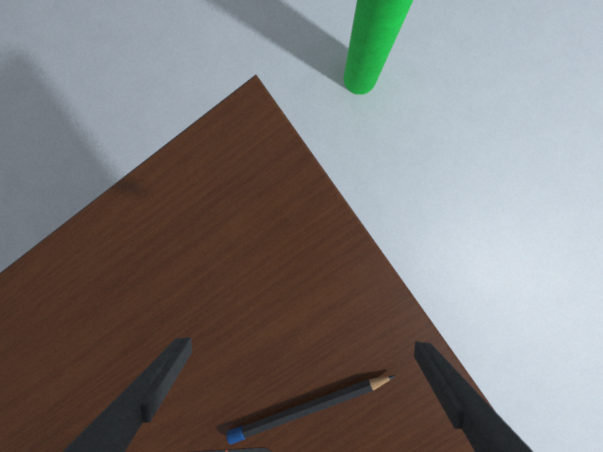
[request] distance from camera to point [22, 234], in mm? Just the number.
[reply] 948
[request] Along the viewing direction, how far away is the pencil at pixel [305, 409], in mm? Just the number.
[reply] 221
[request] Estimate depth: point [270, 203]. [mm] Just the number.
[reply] 221
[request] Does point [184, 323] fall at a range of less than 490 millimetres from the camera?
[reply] Yes.
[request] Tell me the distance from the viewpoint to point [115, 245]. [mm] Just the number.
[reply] 230
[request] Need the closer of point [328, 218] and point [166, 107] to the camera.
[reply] point [328, 218]
